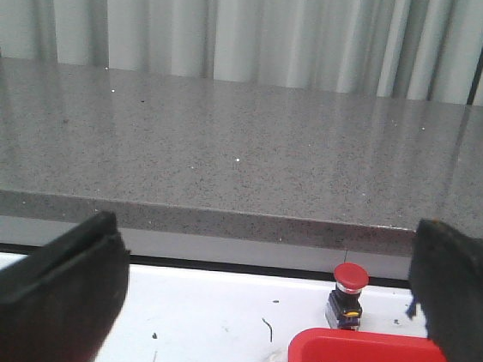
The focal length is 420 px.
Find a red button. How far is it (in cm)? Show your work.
Location: (349, 274)
Opposite edges: (339, 264), (362, 287)
Span in pixels = √((362 - 339)² + (287 - 264)²) = 33 px
Actual span ≈ 3.6 cm
Depth = focal length × actual span / span in pixels = 420 × 3.6 / 33 = 45.8 cm
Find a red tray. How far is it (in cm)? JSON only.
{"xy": [319, 350], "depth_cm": 44.2}
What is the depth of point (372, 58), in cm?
103.2
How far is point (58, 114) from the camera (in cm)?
77.5
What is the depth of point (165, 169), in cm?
61.7
